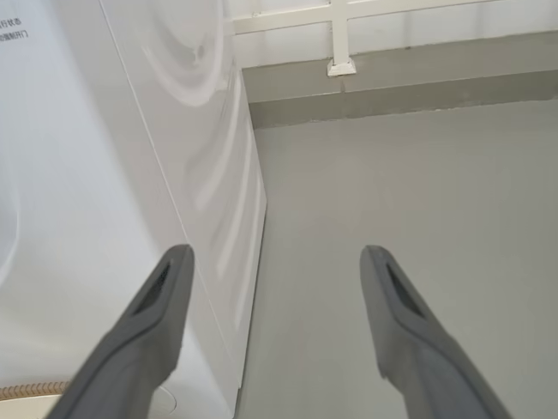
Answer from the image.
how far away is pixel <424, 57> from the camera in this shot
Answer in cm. That's 111.9 cm.
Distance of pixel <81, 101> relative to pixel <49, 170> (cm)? Around 5.9 cm, point to point.
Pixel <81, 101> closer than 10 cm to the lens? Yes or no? No
